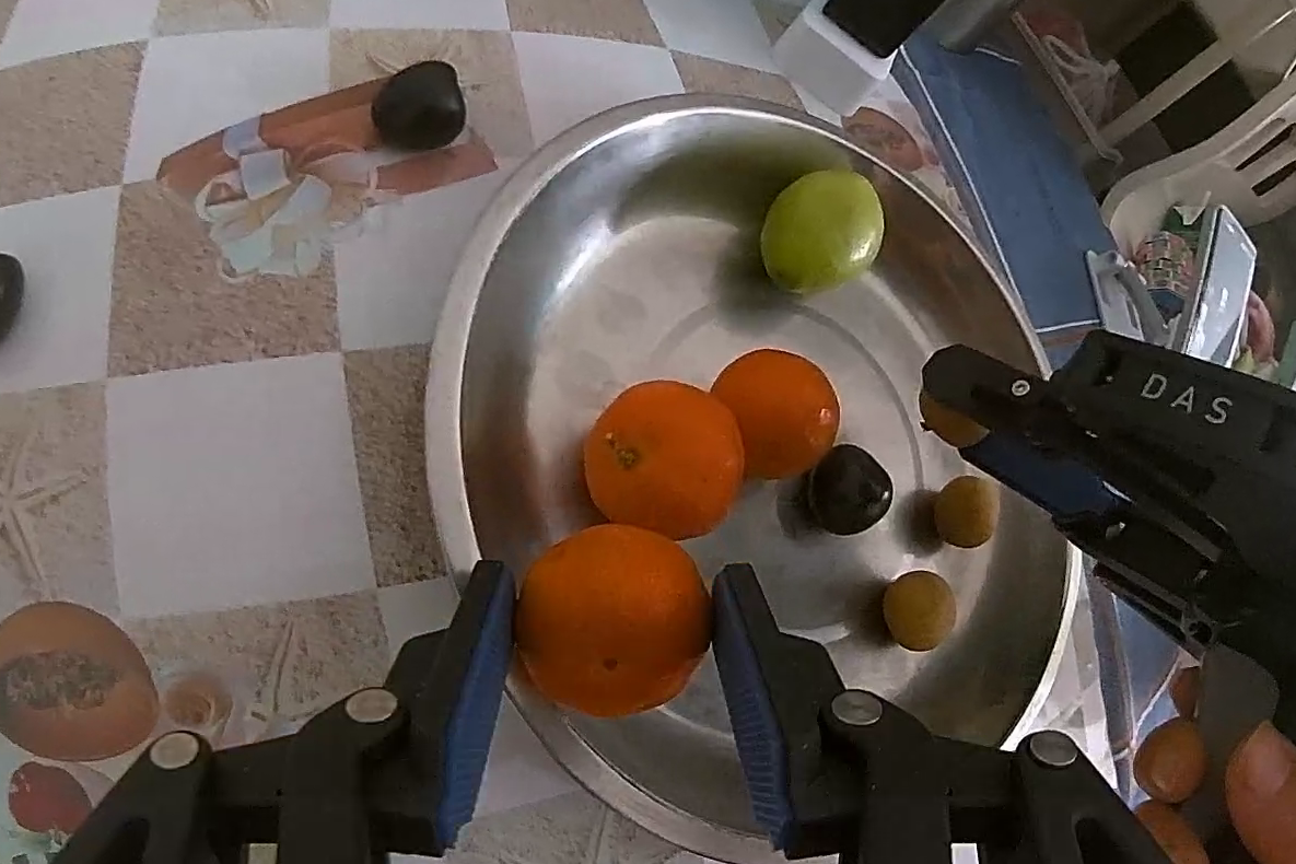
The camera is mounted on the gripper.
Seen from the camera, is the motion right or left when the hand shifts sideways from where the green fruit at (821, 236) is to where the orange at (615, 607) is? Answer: Left
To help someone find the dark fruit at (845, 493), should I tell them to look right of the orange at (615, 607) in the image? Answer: Yes
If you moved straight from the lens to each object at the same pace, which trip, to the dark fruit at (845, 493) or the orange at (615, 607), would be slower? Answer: The dark fruit
